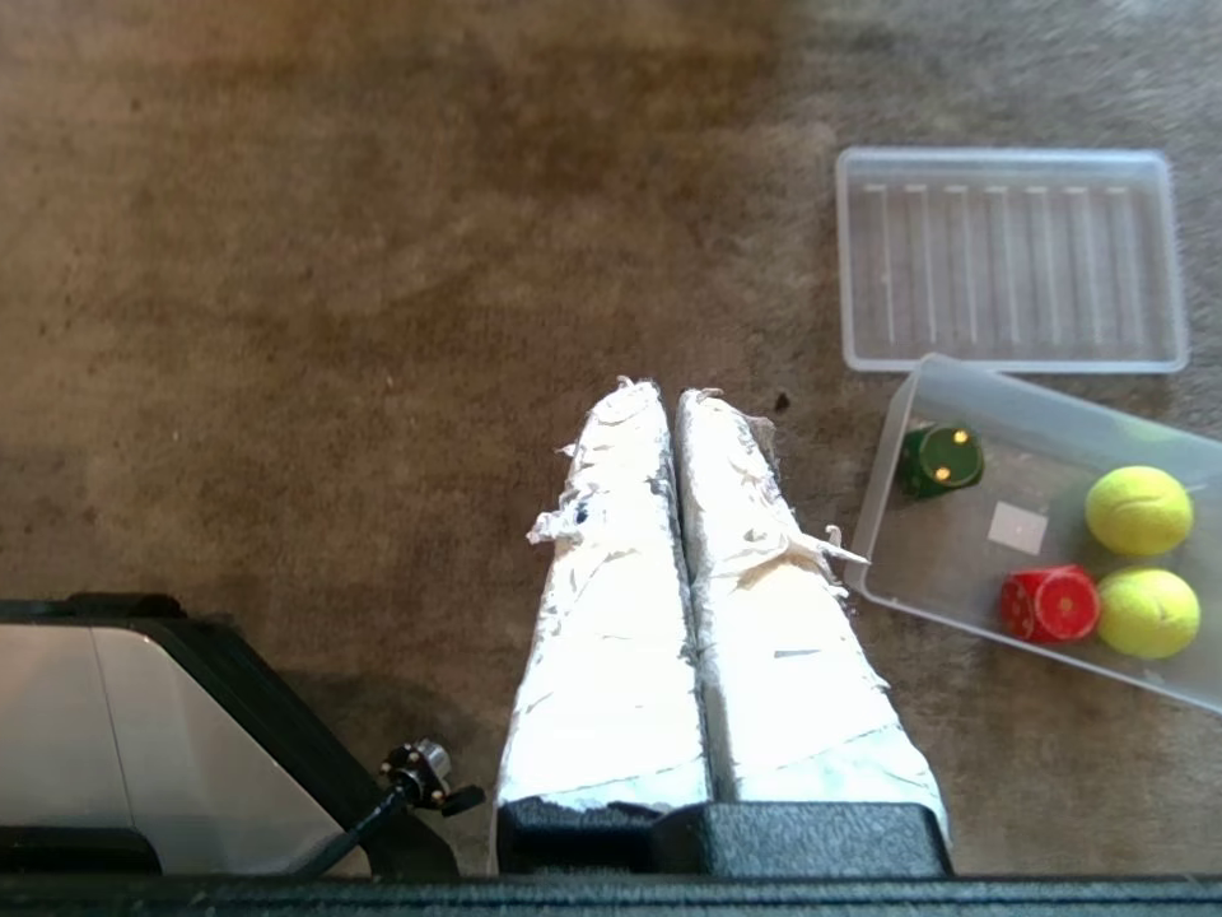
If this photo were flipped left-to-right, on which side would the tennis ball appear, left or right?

left

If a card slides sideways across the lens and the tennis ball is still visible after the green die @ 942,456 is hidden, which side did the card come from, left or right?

left

